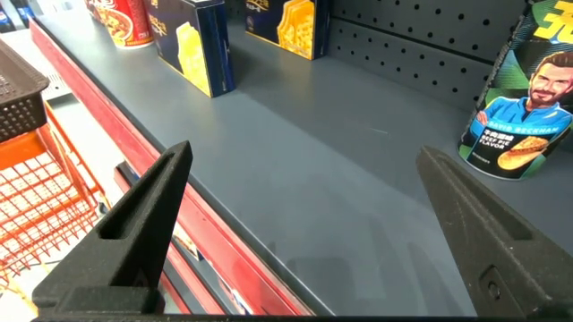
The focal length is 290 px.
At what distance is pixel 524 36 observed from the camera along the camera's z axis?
215 mm

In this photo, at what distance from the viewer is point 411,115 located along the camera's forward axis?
0.344 m

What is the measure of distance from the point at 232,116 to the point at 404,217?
0.690ft

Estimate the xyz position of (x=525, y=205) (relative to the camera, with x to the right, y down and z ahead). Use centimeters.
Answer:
(21.7, 4.2, 25.9)

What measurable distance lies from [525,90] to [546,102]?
17 mm

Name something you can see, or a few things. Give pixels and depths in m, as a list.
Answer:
- grey shelf board (312, 153): 0.296 m

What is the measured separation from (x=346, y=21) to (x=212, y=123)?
24.4cm

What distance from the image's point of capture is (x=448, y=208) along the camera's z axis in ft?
0.327

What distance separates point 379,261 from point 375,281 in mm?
16

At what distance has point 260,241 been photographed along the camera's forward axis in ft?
0.738

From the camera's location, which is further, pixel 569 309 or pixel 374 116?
pixel 374 116

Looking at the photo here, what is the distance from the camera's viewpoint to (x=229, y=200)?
0.828ft

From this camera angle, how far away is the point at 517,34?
0.719ft

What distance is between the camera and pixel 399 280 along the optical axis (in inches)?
8.14

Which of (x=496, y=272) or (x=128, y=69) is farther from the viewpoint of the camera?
(x=128, y=69)

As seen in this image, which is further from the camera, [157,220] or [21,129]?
[21,129]

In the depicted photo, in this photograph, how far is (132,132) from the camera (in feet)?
1.049

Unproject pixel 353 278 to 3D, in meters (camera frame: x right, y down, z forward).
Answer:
(0.049, 0.086, 0.207)
